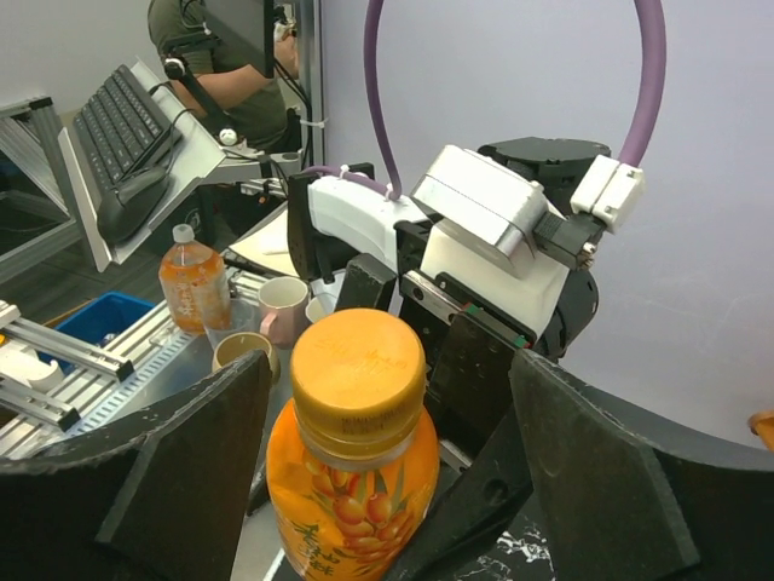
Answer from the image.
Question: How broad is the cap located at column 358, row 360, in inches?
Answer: 1.4 in

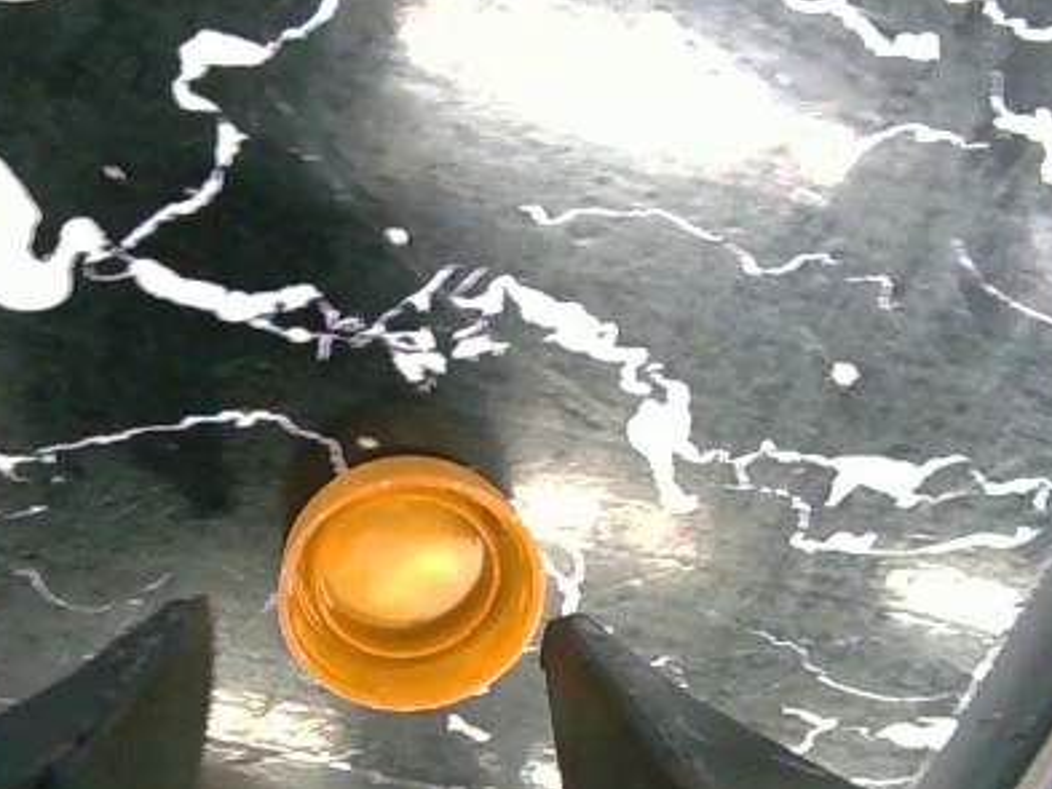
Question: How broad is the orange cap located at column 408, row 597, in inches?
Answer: 1.6 in

